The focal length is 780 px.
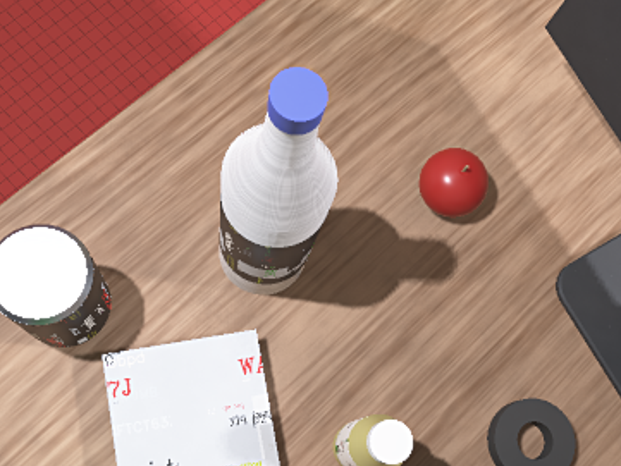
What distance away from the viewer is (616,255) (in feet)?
2.363

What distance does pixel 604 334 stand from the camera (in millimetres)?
696

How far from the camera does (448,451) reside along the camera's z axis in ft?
2.160

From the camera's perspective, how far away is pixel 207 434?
611 millimetres

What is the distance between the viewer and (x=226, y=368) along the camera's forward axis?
2.061 ft
